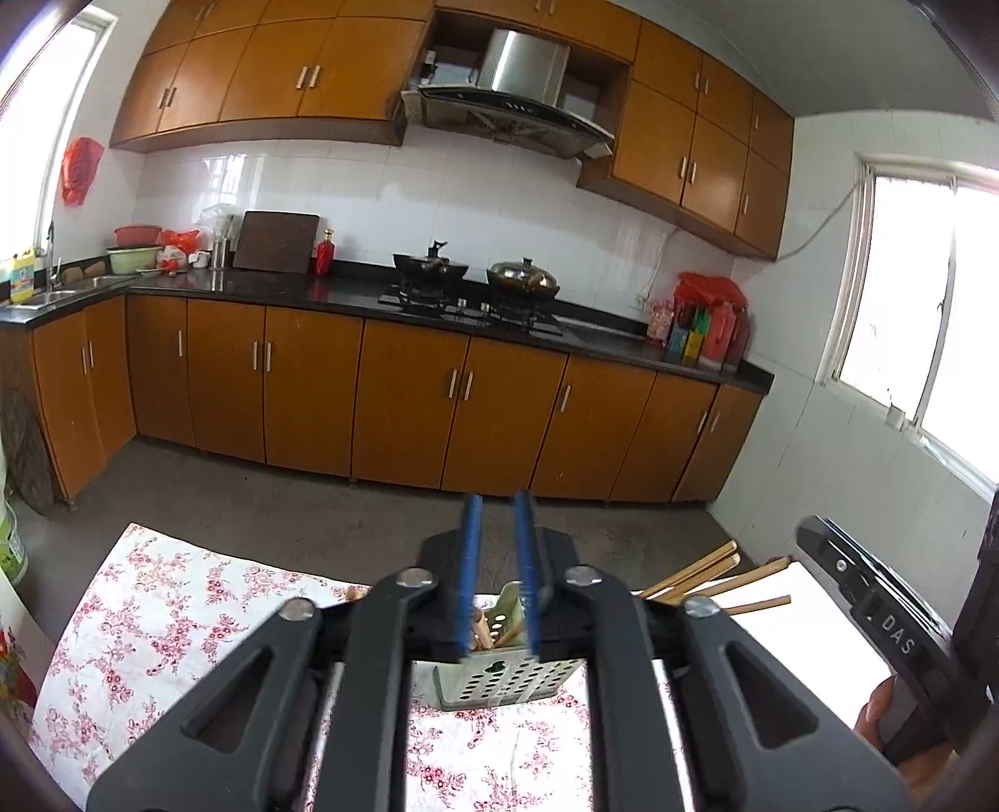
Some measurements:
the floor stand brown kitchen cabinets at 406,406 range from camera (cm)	141.1
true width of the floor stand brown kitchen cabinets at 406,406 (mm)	373
